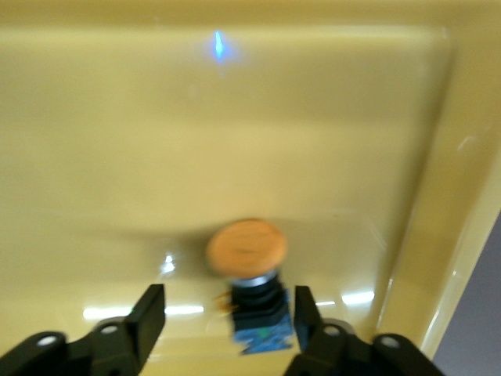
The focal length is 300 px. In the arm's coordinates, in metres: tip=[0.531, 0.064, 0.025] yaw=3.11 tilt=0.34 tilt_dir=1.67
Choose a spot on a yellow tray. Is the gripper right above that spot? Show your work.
Yellow tray: pixel (236, 117)
Where the gripper would land: (232, 298)
Offset right in the picture ≈ 0.005 m
Offset up in the picture ≈ 0.093 m
Picture right, in the arm's axes = (cos(yaw), sin(yaw)) = (cos(3.11), sin(3.11)) = (-1.000, 0.032)
Picture up, in the arm's axes = (-sin(yaw), cos(yaw)) = (-0.032, -1.000)
Move = offset right × picture right + offset up × picture up = 0.005 × (-1.000, 0.032) + 0.093 × (-0.032, -1.000) = (-0.008, -0.093) m
New position = tip + move = (0.531, 0.064) + (-0.008, -0.093) = (0.523, -0.029) m
Length of the move = √((-0.008)² + (-0.093)²) = 0.093 m
Lined up (within 0.02 m)? 0.093 ≥ 0.02, so no
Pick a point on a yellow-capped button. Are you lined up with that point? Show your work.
Yellow-capped button: pixel (249, 255)
Where the gripper would land: (232, 298)
Offset right in the picture ≈ 0.010 m
Offset up in the picture ≈ 0.027 m
Picture right, in the arm's axes = (cos(yaw), sin(yaw)) = (cos(3.11), sin(3.11)) = (-1.000, 0.032)
Picture up, in the arm's axes = (-sin(yaw), cos(yaw)) = (-0.032, -1.000)
Move = offset right × picture right + offset up × picture up = 0.010 × (-1.000, 0.032) + 0.027 × (-0.032, -1.000) = (-0.011, -0.027) m
New position = tip + move = (0.531, 0.064) + (-0.011, -0.027) = (0.520, 0.037) m
Length of the move = √((-0.011)² + (-0.027)²) = 0.029 m
Lined up (within 0.02 m)? 0.029 ≥ 0.02, so no
